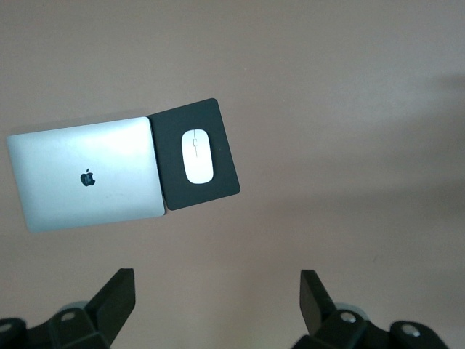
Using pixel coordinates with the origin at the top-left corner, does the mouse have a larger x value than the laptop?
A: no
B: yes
B

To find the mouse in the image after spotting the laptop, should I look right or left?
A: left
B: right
B

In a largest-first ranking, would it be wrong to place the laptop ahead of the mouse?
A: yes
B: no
B

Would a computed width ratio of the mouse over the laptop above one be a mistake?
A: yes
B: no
A

